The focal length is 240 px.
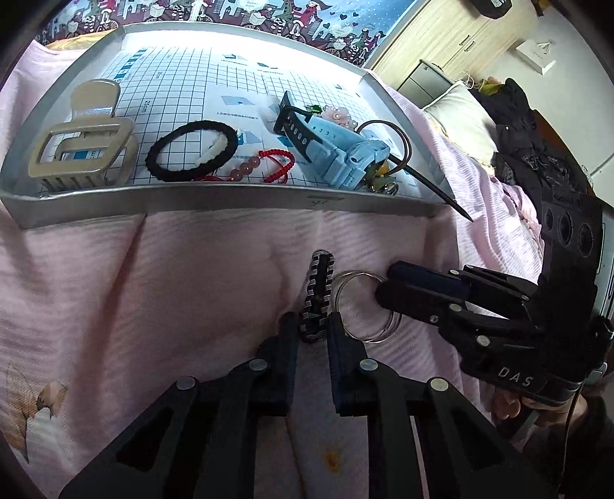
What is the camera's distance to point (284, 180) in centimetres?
14.2

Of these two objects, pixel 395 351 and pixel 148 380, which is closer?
pixel 148 380

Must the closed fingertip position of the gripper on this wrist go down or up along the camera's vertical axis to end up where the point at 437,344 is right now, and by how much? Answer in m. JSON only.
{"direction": "down", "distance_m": 0.024}

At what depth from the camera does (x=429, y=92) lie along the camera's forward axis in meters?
0.829

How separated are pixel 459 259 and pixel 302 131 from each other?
0.625 feet

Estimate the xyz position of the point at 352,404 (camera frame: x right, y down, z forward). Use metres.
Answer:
(0.014, 0.047, 0.065)

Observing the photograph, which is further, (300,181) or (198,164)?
(300,181)

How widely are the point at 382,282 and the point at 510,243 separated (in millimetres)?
376

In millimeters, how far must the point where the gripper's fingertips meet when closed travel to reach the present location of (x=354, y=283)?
34

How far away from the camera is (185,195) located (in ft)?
0.300

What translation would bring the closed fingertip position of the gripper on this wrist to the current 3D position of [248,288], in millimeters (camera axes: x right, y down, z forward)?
(-27, -21, -27)

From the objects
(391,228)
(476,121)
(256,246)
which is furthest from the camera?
(476,121)

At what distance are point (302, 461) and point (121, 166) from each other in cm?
17.6

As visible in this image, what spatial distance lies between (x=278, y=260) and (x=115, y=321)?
0.083m

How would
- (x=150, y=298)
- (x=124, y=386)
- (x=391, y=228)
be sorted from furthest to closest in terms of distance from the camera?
(x=391, y=228) → (x=150, y=298) → (x=124, y=386)

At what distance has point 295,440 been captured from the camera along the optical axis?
0.082 m

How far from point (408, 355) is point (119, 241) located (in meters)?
0.167

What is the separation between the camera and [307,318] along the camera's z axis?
0.369 ft

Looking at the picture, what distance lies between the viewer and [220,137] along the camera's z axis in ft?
0.431

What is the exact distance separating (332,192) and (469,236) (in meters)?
0.232

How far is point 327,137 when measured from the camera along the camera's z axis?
0.529 feet

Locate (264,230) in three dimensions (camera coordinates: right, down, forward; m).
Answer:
(-0.023, -0.014, 0.120)

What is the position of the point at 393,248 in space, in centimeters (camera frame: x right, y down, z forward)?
(6.1, -0.7, 16.3)

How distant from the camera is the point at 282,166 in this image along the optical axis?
145 millimetres

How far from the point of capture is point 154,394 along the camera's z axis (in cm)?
6.6

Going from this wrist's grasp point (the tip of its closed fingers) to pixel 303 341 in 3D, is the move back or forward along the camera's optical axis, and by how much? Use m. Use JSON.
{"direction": "back", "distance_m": 0.020}

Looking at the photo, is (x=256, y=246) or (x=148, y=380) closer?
(x=148, y=380)
